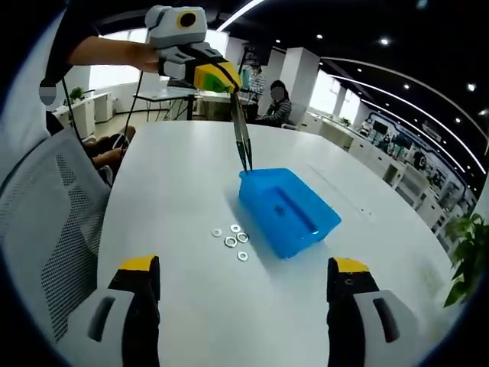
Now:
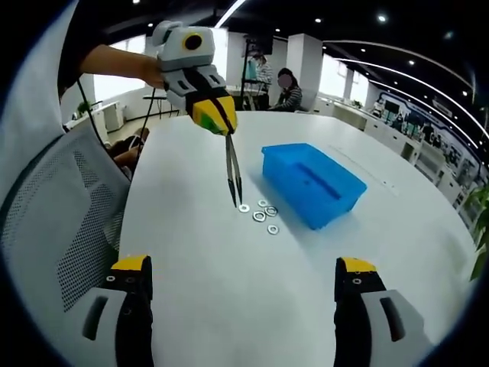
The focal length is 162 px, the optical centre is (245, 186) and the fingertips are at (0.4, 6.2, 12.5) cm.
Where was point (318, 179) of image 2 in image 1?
[293, 205]
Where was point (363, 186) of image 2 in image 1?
[337, 219]
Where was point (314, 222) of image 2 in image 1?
[283, 252]
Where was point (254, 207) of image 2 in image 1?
[226, 232]
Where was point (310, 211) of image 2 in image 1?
[281, 240]
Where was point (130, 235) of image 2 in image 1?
[108, 245]
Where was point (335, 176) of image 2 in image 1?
[310, 205]
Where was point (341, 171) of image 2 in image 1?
[318, 201]
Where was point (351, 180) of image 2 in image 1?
[326, 211]
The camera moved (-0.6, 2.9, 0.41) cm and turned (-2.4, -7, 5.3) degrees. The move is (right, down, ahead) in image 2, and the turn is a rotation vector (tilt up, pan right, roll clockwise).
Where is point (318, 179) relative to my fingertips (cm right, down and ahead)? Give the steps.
Match in image 1: (293, 205)
Lens distortion: too large to triangulate
Estimated depth ≈ 30.1 cm
Right of the camera ≈ 14.5 cm
Down from the camera ≈ -1.5 cm
Offset = (right, down, depth) - fingertips = (14.5, -1.5, 30.1) - (0.4, 6.2, 12.5) = (14.1, -7.7, 17.6) cm
Is that point where the fingertips would close? no
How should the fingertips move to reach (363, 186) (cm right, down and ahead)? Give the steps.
Match in image 1: (337, 219)
Lens distortion: too large to triangulate
Estimated depth ≈ 21.5 cm
Right of the camera ≈ 19.3 cm
Down from the camera ≈ 0.0 cm
Offset = (right, down, depth) - fingertips = (19.3, 0.0, 21.5) - (0.4, 6.2, 12.5) = (18.9, -6.2, 9.0) cm
Is that point where the fingertips would close? no
